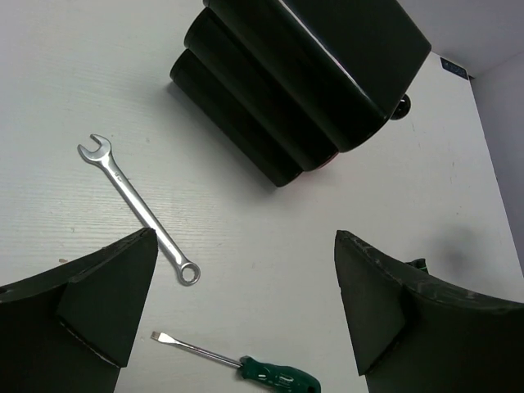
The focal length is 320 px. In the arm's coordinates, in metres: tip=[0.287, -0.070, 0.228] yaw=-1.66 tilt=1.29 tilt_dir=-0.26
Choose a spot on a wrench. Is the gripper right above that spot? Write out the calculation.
Wrench: pixel (101, 159)
Where the gripper would land: (148, 280)
Error right in the picture ≈ -0.064 m
Error up in the picture ≈ 0.119 m
Picture right, in the arm's axes = (cos(yaw), sin(yaw)) = (cos(-1.66), sin(-1.66)) = (-0.089, -0.996)
Picture up, in the arm's axes = (-sin(yaw), cos(yaw)) = (0.996, -0.089)
Move = error right × picture right + error up × picture up = -0.064 × (-0.089, -0.996) + 0.119 × (0.996, -0.089) = (0.124, 0.053) m
New position = tip + move = (0.287, -0.070) + (0.124, 0.053) = (0.411, -0.017) m
Distance to move = √(0.124² + 0.053²) = 0.135 m
Lined up (within 0.02 m)? 0.135 ≥ 0.02, so no
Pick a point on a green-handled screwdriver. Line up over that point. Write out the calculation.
Green-handled screwdriver: pixel (284, 378)
Where the gripper would land: (148, 280)
Error right in the picture ≈ 0.148 m
Error up in the picture ≈ -0.096 m
Picture right, in the arm's axes = (cos(yaw), sin(yaw)) = (cos(-1.66), sin(-1.66)) = (-0.089, -0.996)
Picture up, in the arm's axes = (-sin(yaw), cos(yaw)) = (0.996, -0.089)
Move = error right × picture right + error up × picture up = 0.148 × (-0.089, -0.996) + (-0.096) × (0.996, -0.089) = (-0.109, -0.139) m
New position = tip + move = (0.287, -0.070) + (-0.109, -0.139) = (0.178, -0.209) m
Distance to move = √((-0.109)² + (-0.139)²) = 0.177 m
Already lined up (within 0.02 m)? 0.177 ≥ 0.02, so no
